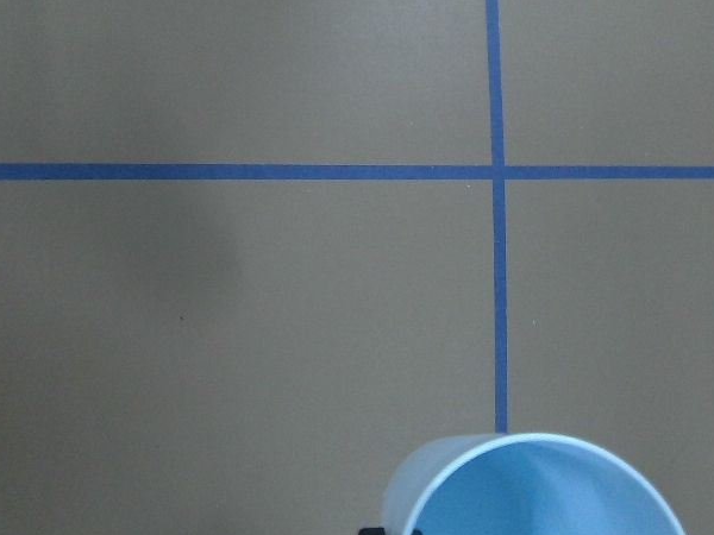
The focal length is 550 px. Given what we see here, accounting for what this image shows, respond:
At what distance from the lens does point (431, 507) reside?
0.735ft

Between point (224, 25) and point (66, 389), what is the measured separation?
0.827 feet

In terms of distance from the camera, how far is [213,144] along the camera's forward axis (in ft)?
1.171

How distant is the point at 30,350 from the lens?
336 mm

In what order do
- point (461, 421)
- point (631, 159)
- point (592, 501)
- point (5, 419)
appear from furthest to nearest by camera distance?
point (631, 159), point (461, 421), point (5, 419), point (592, 501)

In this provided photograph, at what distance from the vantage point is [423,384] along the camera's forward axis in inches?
15.82

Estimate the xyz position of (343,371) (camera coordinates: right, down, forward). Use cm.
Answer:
(-1.0, 7.3, 38.7)

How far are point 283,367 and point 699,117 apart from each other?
0.387 meters

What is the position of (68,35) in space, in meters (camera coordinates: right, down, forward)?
(-0.176, -0.142, 0.333)

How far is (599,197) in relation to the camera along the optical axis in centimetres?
43.1

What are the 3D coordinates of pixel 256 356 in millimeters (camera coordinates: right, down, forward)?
(-68, 60, 371)

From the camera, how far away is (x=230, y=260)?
0.363 m

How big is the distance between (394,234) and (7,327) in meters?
0.253

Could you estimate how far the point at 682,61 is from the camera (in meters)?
0.444

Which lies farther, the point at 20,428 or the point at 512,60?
the point at 512,60

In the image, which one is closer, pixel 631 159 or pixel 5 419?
pixel 5 419

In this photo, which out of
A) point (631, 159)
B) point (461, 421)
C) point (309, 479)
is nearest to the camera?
point (309, 479)

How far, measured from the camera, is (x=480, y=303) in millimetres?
410

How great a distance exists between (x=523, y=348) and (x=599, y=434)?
9.9cm

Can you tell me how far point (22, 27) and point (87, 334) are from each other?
190 millimetres

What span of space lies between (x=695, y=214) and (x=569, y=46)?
174mm

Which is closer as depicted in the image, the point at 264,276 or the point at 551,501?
the point at 551,501

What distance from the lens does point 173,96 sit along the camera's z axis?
0.349 metres
